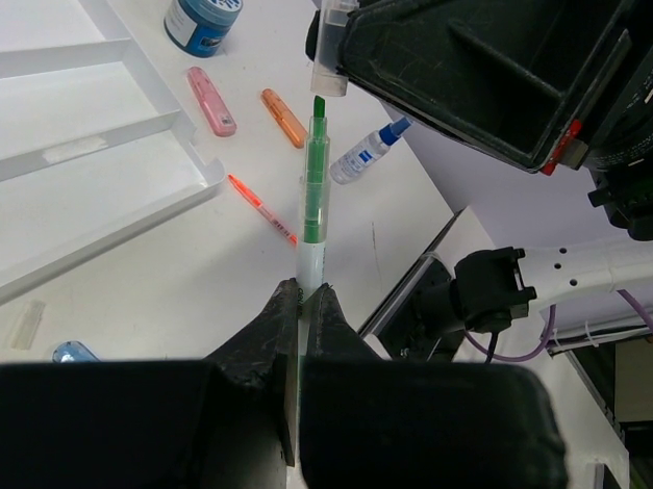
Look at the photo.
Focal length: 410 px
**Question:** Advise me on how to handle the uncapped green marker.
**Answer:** Hold it by the barrel, away from the tip

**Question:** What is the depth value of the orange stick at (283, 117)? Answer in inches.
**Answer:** around 20.3 inches

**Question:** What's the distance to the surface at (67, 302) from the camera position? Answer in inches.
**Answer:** around 11.7 inches

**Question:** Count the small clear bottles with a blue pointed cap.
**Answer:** One

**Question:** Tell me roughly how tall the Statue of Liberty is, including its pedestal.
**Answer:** The Statue of Liberty is about 93 metres tall from the ground to the tip of its torch.

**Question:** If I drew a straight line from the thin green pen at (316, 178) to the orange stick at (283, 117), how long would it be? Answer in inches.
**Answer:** around 16.9 inches

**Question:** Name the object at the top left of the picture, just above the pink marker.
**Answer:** A round jar with a blue lid

